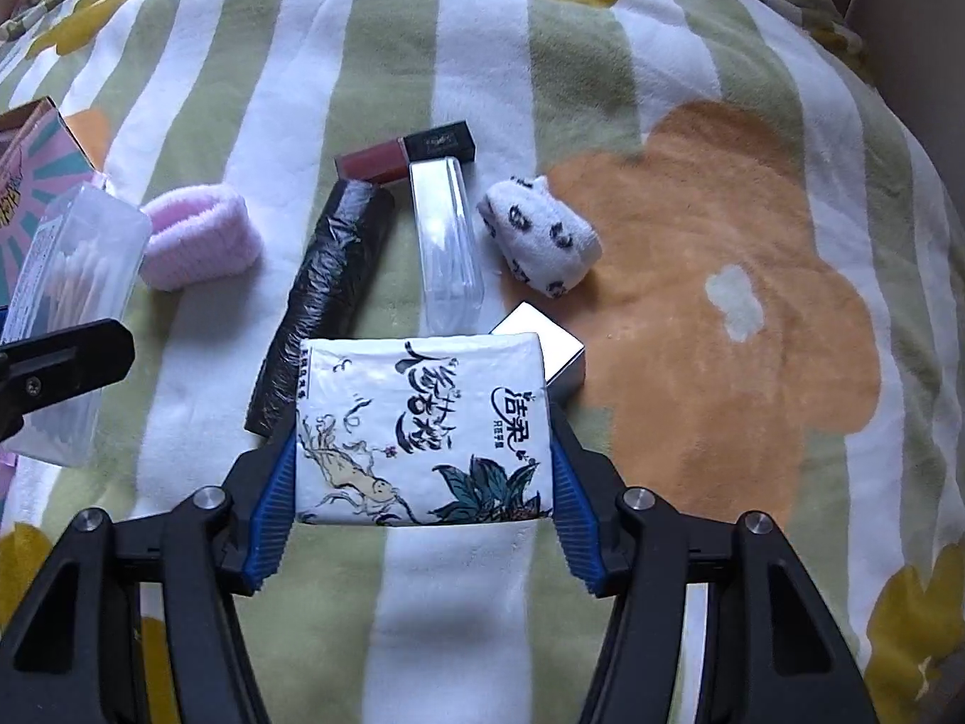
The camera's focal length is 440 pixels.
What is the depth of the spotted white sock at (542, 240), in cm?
22.7
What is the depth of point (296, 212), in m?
0.26
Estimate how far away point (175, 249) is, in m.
0.20
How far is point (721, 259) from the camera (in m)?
0.21
